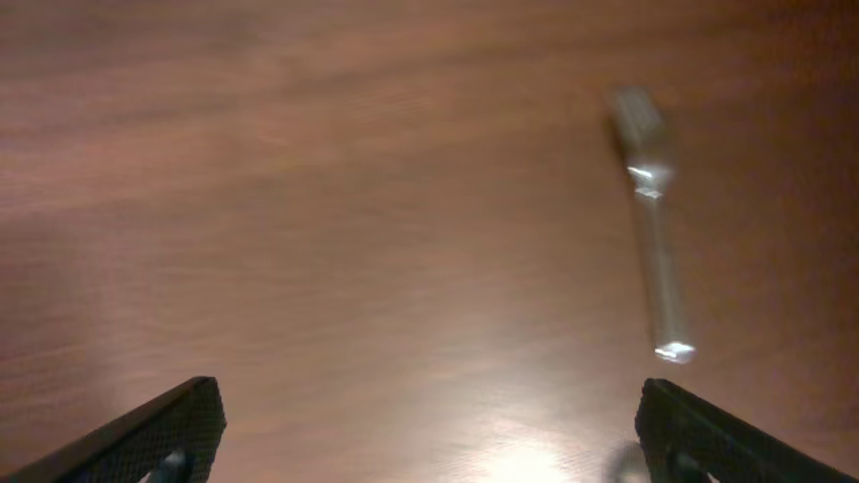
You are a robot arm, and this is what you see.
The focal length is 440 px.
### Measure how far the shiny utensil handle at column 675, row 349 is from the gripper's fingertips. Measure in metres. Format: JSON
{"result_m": 0.270}

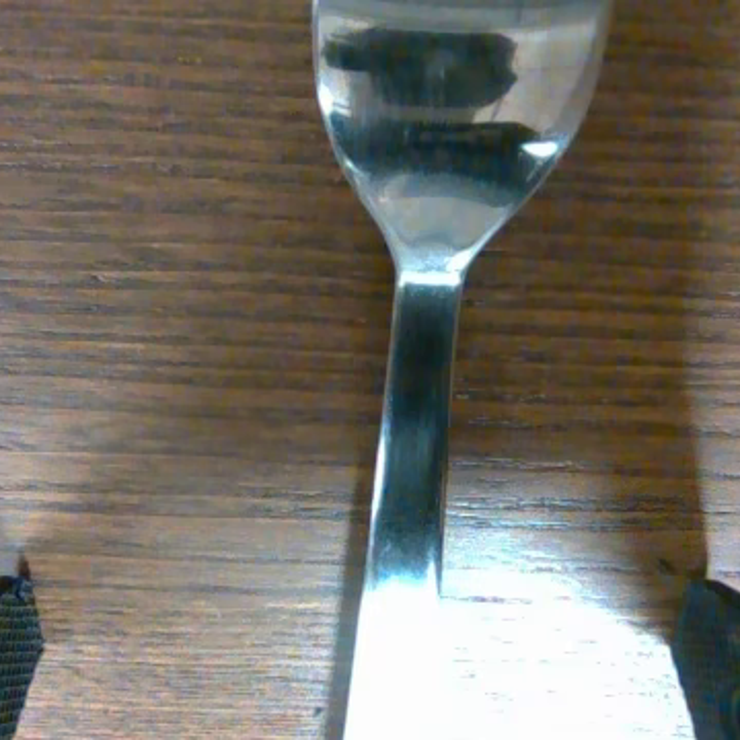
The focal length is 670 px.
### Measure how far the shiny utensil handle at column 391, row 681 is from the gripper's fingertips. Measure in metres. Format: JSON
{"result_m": 0.015}

